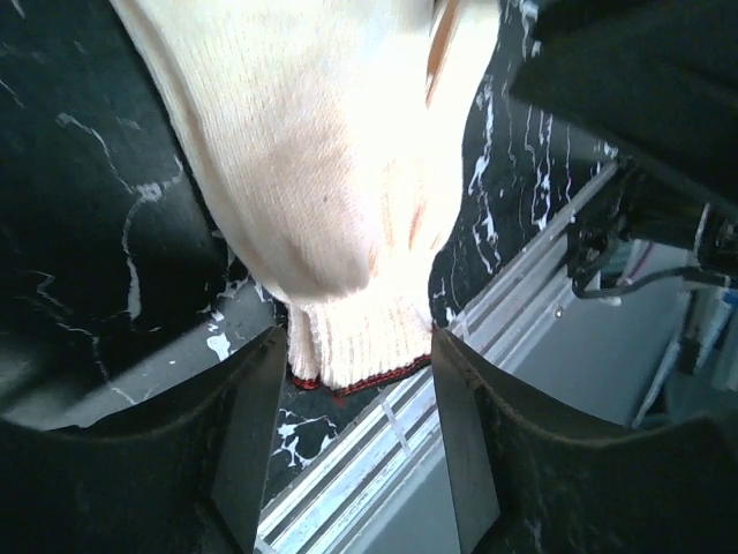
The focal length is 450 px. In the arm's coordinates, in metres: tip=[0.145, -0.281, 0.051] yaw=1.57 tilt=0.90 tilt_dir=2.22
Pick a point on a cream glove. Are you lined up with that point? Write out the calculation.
Cream glove: at (303, 124)
Where the gripper would land if lowered vertically: (322, 320)
Offset right in the image ~ -0.003 m
Offset up in the image ~ 0.066 m
Image right, in the arm's axes = (cos(yaw), sin(yaw)) = (cos(1.57), sin(1.57)) = (0.001, 1.000)
Image up, in the arm's axes = (-sin(yaw), cos(yaw)) = (-1.000, 0.001)
Move = offset right * image right + offset up * image up = -0.003 * (0.001, 1.000) + 0.066 * (-1.000, 0.001) = (-0.066, -0.003) m
Target = tip + move = (0.145, -0.281) + (-0.066, -0.003) = (0.079, -0.284) m
Distance to move = sqrt((-0.066)**2 + (-0.003)**2) = 0.066 m
Lined up (within 0.02 m)? 0.066 >= 0.02, so no
